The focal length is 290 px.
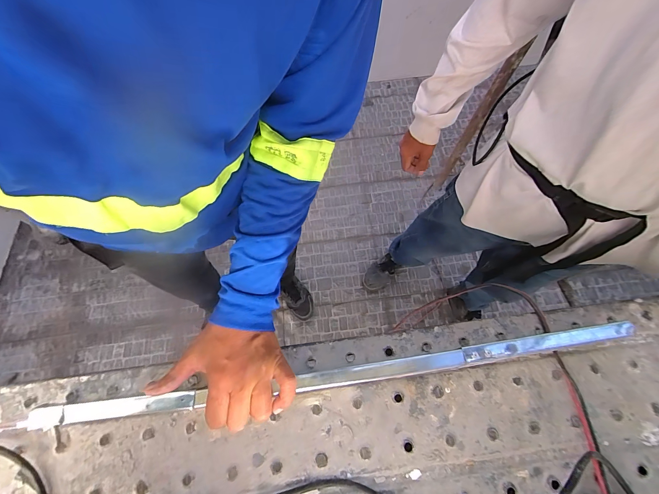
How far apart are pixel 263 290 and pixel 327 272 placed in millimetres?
1016

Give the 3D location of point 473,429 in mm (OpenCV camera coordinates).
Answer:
(168, 213, 332)

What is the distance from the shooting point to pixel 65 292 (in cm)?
132.5

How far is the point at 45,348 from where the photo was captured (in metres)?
1.232

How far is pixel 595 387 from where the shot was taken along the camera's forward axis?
1.142 ft

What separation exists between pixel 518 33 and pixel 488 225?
299 mm

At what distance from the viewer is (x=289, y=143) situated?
0.308 m

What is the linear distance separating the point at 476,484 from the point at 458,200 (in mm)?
464

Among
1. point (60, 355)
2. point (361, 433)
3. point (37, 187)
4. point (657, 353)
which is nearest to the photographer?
point (37, 187)

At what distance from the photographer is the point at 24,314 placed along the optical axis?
4.212ft

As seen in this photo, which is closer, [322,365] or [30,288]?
[322,365]

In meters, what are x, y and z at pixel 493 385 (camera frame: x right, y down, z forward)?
(0.201, 0.170, 0.350)

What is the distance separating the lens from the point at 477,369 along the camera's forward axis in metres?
0.357

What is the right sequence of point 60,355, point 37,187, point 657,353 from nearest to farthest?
point 37,187
point 657,353
point 60,355

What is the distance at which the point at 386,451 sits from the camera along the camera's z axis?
0.323 meters

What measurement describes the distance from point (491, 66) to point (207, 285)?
98.2cm

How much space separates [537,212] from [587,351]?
225mm

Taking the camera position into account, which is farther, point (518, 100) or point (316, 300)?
point (316, 300)

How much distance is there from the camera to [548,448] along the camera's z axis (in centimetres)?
32.3

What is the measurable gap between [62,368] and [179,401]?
1.366 m

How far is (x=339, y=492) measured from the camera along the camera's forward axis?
0.310 m

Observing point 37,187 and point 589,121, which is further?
point 589,121

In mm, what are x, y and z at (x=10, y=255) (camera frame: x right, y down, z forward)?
(-1536, 39, 1373)
